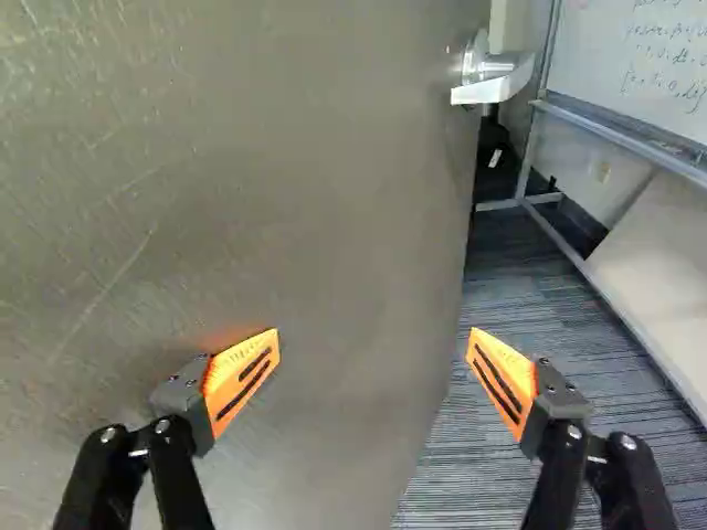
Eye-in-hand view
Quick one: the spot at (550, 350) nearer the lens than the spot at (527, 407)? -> no
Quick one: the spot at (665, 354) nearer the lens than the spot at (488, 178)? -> yes
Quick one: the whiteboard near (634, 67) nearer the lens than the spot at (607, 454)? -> no
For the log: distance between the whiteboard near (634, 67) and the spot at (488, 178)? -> Around 141.2 cm.
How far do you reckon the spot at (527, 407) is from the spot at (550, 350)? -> The distance is about 119.1 cm.
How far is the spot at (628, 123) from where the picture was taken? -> I'd estimate 87.6 cm.
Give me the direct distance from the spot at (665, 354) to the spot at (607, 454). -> The distance is about 130.2 cm.
